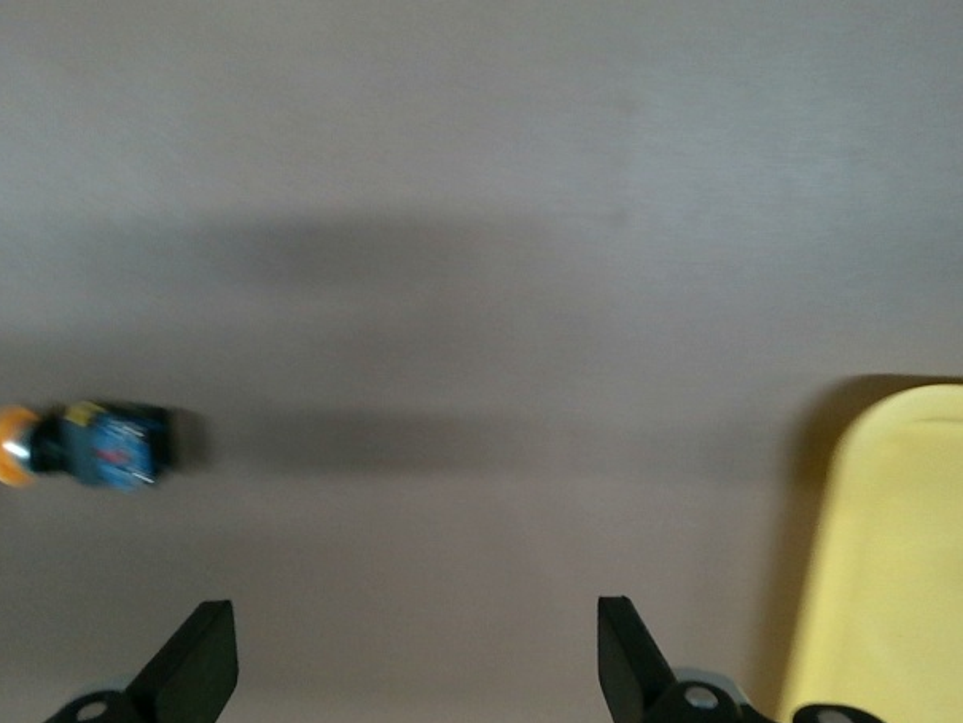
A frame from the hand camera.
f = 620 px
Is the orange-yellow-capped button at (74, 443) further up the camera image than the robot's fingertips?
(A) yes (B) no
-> (A) yes
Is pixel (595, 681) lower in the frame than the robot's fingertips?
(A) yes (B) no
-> (A) yes
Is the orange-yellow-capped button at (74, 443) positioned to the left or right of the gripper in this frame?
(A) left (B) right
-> (A) left
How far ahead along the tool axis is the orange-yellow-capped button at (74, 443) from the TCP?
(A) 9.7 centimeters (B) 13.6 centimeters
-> (B) 13.6 centimeters
